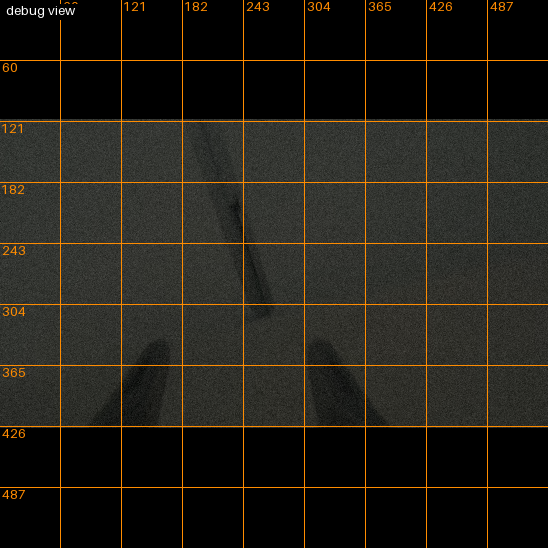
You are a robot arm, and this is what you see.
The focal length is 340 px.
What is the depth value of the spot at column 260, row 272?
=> 29.4in.
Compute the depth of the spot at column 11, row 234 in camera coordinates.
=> 29.0in.
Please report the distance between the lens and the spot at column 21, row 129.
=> 26.2in.
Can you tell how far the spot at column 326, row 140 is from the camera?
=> 25.7in.
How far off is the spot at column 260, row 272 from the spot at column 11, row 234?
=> 22.8in.
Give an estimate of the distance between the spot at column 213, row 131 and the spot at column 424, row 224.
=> 16.9in.
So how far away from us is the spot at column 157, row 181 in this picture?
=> 27.5in.
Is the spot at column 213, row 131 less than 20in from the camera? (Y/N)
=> N.
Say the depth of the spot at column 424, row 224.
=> 27.4in.
